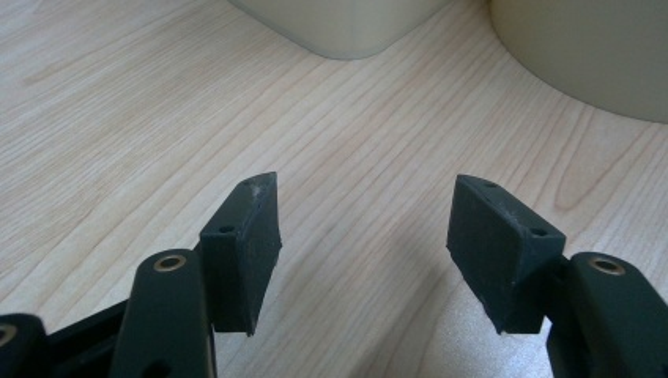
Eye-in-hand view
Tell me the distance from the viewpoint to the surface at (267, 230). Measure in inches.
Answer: 3.4
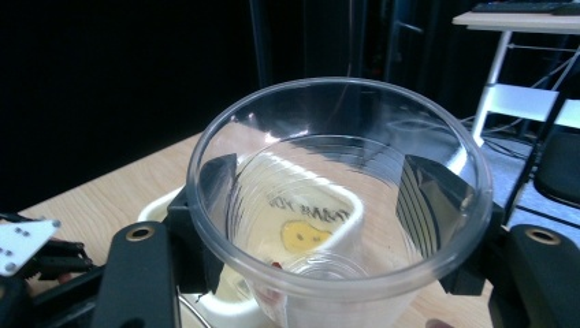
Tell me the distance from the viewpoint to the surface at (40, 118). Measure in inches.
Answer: 36.0
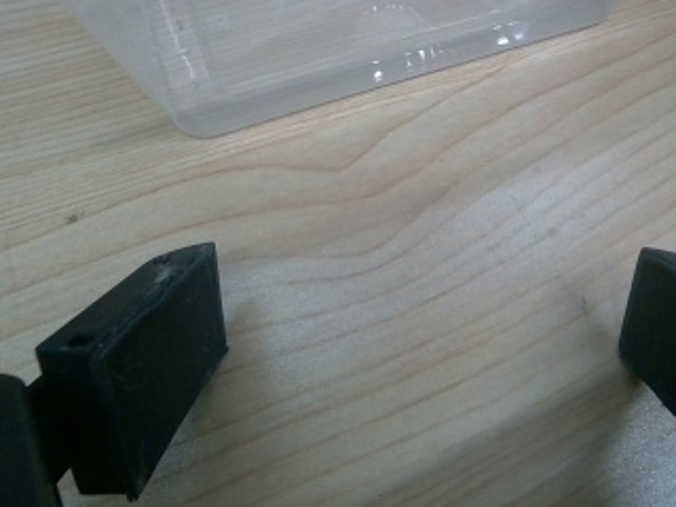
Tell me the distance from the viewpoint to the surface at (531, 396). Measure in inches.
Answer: 3.6
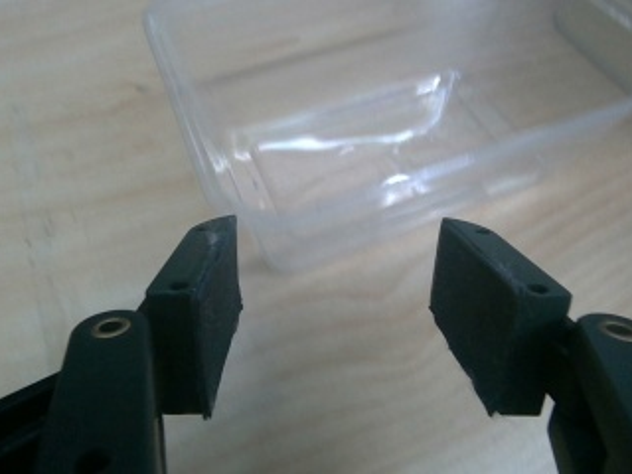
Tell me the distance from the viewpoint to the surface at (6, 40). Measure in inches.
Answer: 9.6
